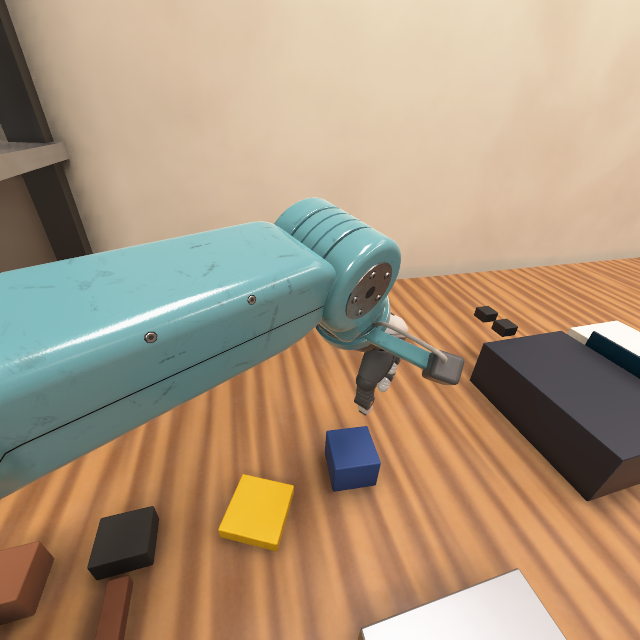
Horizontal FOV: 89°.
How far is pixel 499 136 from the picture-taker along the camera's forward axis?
0.91m

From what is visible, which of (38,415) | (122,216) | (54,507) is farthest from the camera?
(122,216)

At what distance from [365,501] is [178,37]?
873mm

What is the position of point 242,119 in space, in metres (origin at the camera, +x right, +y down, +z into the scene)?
(-0.173, -0.448, 0.720)

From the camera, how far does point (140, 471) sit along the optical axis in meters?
0.44

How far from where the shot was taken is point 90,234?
75.6cm

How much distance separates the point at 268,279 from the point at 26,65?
809 mm

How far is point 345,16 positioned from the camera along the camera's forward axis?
2.219ft

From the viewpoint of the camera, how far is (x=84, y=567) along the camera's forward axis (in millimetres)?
344

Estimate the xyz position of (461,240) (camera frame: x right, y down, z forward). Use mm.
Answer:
(463, -260, 1056)

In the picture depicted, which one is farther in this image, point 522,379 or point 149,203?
point 149,203

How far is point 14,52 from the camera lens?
553 millimetres

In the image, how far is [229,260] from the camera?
14.3cm

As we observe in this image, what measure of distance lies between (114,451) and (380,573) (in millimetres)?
387

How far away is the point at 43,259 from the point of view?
756mm

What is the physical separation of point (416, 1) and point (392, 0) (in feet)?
0.19

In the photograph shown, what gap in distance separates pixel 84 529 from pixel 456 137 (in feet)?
3.61

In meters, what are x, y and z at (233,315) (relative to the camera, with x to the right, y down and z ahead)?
(-0.035, -0.002, 0.131)

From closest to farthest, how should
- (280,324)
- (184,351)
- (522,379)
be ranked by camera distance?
(184,351)
(280,324)
(522,379)

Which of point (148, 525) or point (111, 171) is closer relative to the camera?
point (148, 525)

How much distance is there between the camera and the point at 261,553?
361 millimetres

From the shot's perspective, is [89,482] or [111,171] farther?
[111,171]

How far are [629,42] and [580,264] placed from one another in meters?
0.64
